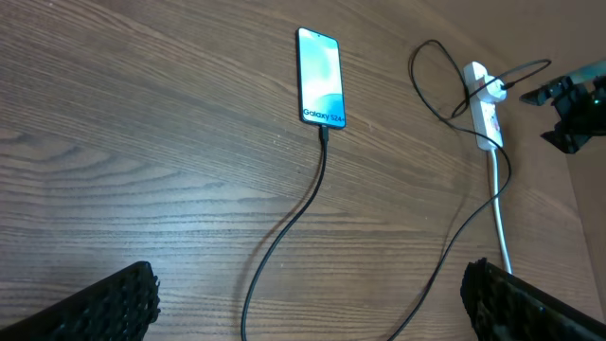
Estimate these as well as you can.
Tell me whether the jaws would still fall short of the phone once pushed 30 inches along their axis.
A. Yes
B. No
Answer:
B.
Could you tell me how far to the left or right the phone is from the fingers?
A. left 1.0 inches
B. right 1.0 inches
Answer:
B.
